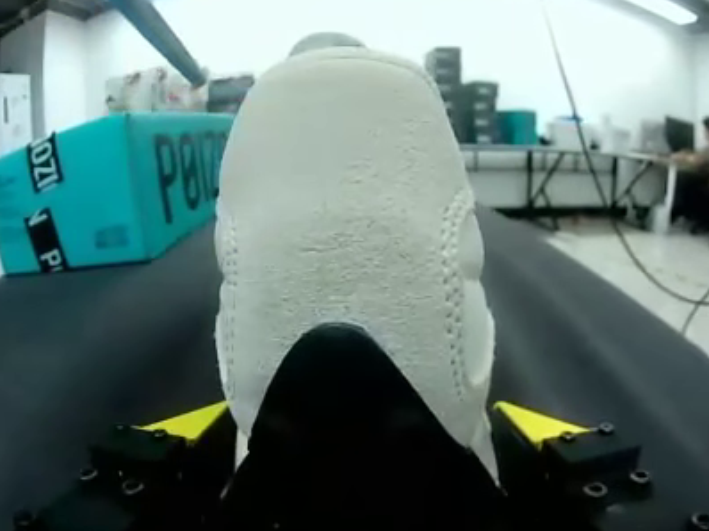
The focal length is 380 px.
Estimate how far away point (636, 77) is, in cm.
273.1
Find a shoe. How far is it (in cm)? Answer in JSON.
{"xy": [351, 221], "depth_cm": 8.0}
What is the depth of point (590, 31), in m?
2.591
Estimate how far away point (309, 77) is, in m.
0.083
